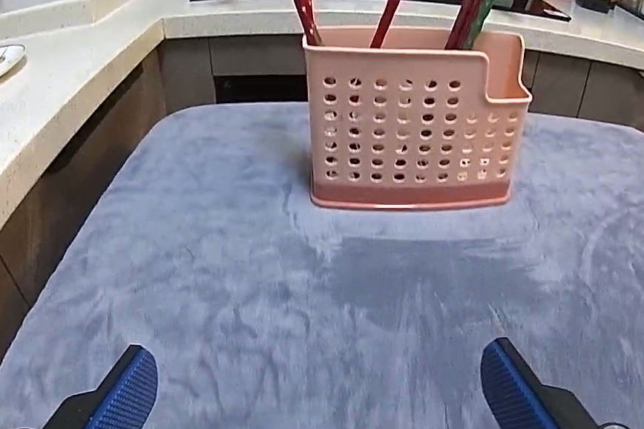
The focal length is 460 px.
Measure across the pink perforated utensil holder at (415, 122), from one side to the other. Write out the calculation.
Actual size ≈ 15.6 cm
Edges: (417, 27), (417, 208)
Size in pixels = 208 - 27 = 181 px
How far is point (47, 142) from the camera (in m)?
0.406
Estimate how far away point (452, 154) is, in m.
0.361
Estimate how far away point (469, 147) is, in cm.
36.1
